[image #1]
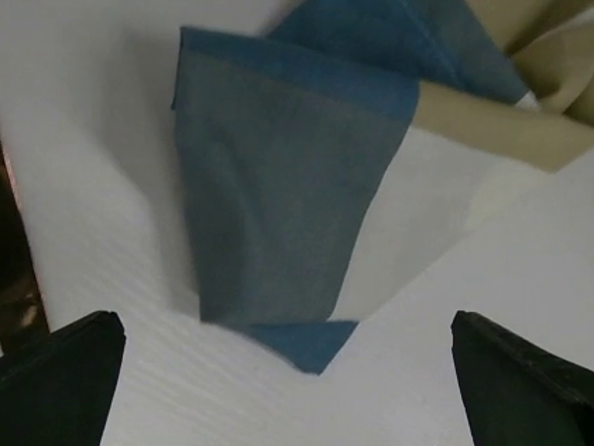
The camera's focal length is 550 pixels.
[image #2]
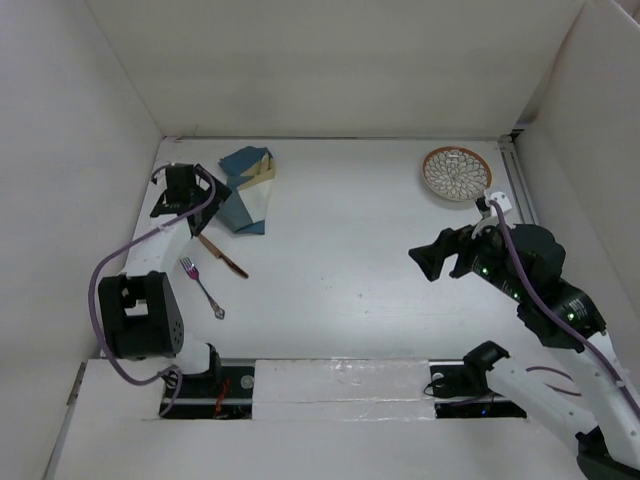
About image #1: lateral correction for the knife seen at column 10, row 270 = Left.
